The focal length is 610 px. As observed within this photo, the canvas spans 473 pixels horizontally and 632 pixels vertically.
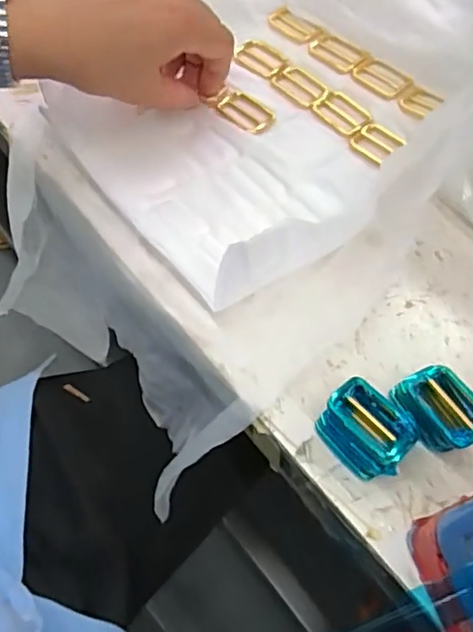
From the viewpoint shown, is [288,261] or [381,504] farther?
[288,261]

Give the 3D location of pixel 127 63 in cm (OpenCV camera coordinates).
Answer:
(-7.3, -16.8, 40.1)

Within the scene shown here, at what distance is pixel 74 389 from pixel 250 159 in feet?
0.758

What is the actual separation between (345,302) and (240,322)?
7.0 centimetres

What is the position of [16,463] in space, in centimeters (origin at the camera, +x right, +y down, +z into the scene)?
(-15.8, 10.6, 42.5)

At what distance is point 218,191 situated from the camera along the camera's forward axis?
435mm

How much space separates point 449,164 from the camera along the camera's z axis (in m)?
0.403

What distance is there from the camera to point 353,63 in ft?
1.667

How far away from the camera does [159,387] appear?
455 millimetres

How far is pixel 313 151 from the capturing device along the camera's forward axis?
0.458m

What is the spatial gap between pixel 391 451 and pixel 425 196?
17.8cm

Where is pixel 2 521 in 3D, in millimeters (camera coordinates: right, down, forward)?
(-155, 136, 390)

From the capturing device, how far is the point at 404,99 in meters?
0.489

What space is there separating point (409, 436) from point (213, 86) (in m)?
0.304

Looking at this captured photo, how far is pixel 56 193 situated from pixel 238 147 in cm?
14.3

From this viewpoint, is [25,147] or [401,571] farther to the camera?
[25,147]

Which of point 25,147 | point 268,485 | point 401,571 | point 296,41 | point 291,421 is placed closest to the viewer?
point 401,571

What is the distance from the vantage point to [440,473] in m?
0.343

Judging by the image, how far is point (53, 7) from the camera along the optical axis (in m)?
0.377

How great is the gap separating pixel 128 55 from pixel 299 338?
0.217 metres

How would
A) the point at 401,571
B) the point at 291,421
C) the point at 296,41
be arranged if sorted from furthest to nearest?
the point at 296,41 → the point at 291,421 → the point at 401,571

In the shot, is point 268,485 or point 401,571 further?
point 268,485

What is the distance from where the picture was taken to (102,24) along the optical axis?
380mm
